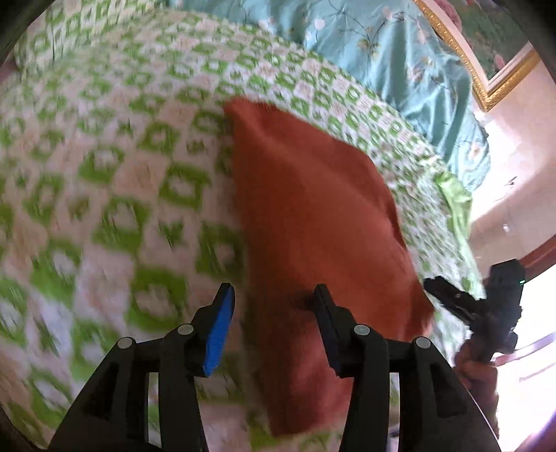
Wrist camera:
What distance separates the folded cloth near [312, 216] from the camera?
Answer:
170 mm.
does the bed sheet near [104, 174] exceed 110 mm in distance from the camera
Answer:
Yes.
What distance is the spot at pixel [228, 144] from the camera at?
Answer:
219 mm.
